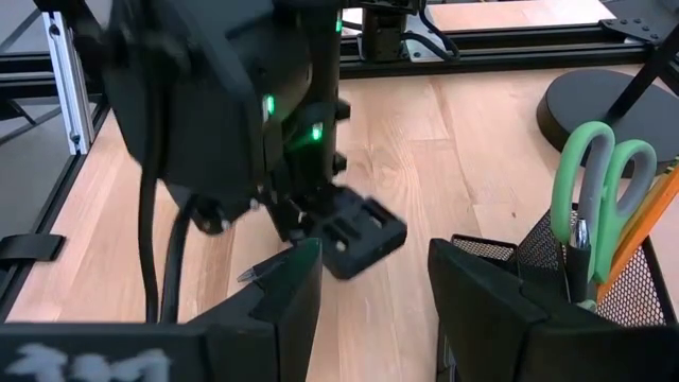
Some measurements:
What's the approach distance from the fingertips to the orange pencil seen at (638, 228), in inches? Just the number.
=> 3.5
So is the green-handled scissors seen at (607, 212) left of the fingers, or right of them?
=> right
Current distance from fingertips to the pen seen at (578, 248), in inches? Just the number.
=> 5.7
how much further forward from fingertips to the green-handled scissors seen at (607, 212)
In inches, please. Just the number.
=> 3.5
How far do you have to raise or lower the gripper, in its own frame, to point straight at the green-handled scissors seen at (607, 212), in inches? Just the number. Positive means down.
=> 1.0
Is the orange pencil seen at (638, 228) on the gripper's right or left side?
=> right
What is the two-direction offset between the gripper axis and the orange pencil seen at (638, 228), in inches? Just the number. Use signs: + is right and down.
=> 6.6, 1.5
